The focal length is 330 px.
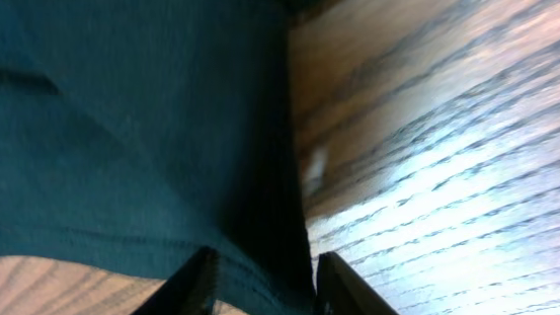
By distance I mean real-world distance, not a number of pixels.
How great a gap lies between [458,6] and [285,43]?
0.042 m

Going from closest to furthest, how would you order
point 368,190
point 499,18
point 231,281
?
point 499,18, point 368,190, point 231,281

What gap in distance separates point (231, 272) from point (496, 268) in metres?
0.090

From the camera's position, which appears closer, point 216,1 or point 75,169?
point 216,1

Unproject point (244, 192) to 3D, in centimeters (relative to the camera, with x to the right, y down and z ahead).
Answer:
(-1.2, 1.1, 10.7)

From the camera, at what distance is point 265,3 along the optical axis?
0.080m

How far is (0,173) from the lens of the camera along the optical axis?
0.402ft

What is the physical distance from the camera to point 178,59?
9.0cm

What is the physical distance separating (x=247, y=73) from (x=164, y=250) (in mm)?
79

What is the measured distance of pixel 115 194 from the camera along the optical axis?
0.118 m

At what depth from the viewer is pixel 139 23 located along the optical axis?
0.288ft

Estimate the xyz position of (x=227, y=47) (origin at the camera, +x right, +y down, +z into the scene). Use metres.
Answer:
(-0.014, -0.029, 0.087)

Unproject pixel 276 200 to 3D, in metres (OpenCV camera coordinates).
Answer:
(-0.001, 0.014, 0.107)

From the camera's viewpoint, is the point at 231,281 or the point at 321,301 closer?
the point at 321,301

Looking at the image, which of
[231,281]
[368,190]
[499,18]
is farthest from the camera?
[231,281]

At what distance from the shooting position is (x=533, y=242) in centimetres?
10.2

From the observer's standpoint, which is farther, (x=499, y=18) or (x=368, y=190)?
(x=368, y=190)

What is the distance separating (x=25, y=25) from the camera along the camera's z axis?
9.3cm

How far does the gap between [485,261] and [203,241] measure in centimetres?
9.5

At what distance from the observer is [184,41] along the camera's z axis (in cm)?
8.8

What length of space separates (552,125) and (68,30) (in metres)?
0.134

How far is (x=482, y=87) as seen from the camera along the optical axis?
0.084 m

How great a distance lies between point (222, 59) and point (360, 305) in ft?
0.223
